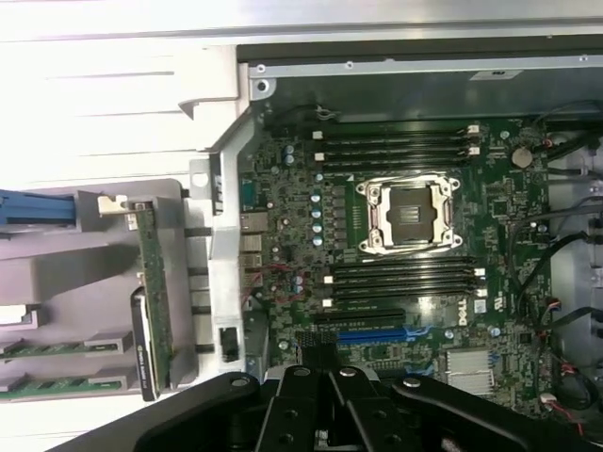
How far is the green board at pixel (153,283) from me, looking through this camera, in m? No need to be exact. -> 0.31 m or so.
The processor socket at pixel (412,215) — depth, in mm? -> It's roughly 359 mm from the lens.
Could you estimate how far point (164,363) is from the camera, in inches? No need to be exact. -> Maybe 13 in.
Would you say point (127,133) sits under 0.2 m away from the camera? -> no
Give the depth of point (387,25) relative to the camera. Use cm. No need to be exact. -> The camera is 37 cm from point (387,25).
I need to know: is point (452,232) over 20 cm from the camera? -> yes
